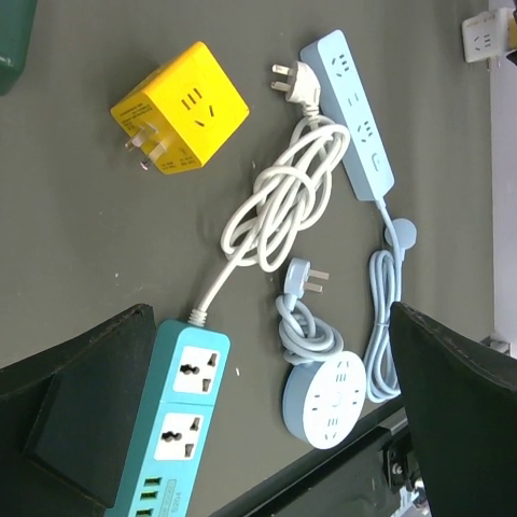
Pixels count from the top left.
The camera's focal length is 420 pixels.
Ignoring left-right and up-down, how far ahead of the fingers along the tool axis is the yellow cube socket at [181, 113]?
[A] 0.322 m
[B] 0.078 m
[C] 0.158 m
C

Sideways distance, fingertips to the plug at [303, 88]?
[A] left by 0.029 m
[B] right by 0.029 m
B

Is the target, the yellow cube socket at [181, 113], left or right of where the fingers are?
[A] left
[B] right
A

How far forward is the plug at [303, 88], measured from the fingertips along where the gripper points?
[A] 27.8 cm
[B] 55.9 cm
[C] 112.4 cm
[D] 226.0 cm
A

